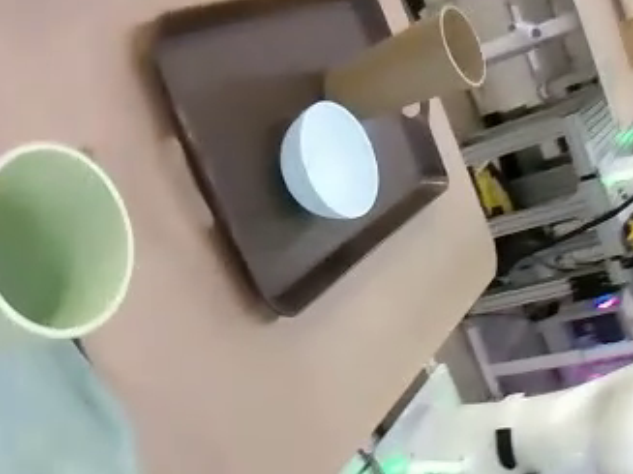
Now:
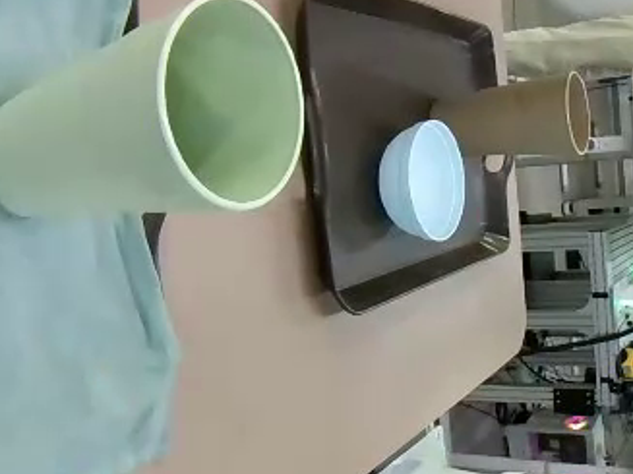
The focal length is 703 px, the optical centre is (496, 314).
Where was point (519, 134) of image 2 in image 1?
[411, 87]
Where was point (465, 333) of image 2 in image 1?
[427, 282]
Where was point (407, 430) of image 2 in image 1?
[389, 395]
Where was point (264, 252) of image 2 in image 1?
[188, 292]
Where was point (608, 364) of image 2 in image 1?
[614, 242]
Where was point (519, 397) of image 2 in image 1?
[539, 295]
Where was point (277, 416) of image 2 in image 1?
[249, 432]
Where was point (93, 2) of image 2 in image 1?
out of view
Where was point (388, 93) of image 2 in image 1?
[273, 89]
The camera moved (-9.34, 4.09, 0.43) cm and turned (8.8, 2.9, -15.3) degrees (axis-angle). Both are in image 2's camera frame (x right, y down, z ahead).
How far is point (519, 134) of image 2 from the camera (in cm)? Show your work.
Same point in image 1: (411, 87)
Lens distortion: too large to triangulate
Depth ~ 69.5 cm
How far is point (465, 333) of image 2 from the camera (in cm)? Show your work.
Same point in image 1: (427, 282)
Lens distortion: small
Corrected for the turn = (427, 282) rotated by (-8.8, -2.9, 15.3) degrees = (388, 367)
Shift in x = 388 - 465 = -77 px
Pixels from centre = 388 - 496 = -108 px
Depth = (focal length * move right - pixels from centre * move ahead) / shift = (703 * (-9.34) - (-108) * 0.43) / (-77) = (-6566.02 - (-46.44)) / (-77) = -6519.58 / (-77) = 84.7 cm
